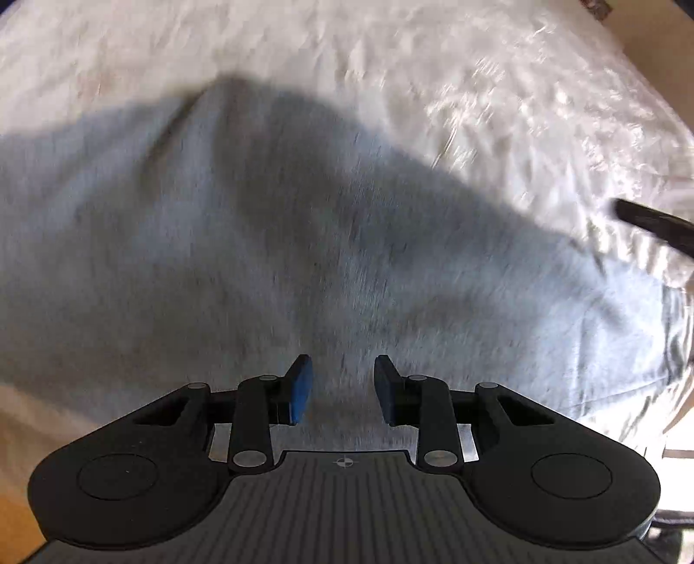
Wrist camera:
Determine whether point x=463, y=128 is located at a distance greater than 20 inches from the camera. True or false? false
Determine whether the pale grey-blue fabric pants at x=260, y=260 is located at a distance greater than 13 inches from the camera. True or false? false
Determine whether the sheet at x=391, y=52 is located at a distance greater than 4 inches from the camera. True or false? true
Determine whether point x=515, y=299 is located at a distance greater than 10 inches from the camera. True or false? false
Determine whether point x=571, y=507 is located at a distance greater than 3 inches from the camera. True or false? false
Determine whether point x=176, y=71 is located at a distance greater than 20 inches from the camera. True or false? false
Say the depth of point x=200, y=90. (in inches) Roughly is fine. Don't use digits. eight inches
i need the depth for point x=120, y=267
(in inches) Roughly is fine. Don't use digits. six inches
